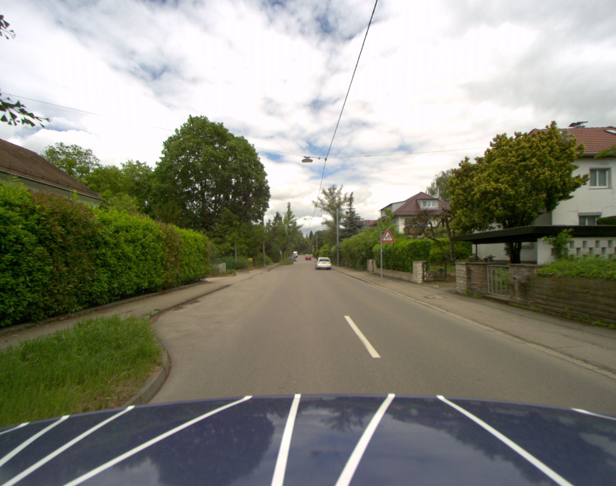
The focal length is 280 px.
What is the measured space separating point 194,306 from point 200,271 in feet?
20.2

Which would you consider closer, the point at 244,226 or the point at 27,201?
the point at 27,201

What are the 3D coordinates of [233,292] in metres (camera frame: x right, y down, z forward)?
(-3.76, 2.47, 13.66)

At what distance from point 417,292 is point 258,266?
2846cm

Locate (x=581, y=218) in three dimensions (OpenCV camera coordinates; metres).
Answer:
(15.24, -1.36, 16.17)

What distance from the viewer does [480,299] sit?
9353mm

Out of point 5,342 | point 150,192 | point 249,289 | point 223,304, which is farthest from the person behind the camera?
point 150,192

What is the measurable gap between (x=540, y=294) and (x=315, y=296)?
23.3ft

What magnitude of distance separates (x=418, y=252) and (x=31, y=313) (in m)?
14.8

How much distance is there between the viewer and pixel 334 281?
18.3m

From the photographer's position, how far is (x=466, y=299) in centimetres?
992

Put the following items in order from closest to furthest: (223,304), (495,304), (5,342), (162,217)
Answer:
1. (5,342)
2. (495,304)
3. (223,304)
4. (162,217)

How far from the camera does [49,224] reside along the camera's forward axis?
6.17 m

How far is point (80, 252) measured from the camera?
6957mm

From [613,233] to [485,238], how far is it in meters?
3.92

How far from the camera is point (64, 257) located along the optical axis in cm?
656

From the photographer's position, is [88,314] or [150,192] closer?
[88,314]

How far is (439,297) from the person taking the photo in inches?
422

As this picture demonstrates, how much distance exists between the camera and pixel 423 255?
48.7 ft

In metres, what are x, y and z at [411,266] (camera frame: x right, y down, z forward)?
(5.52, 1.27, 15.09)

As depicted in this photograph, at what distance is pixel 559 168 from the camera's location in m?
14.0

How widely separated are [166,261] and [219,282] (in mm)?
7667

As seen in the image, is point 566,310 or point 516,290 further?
point 516,290
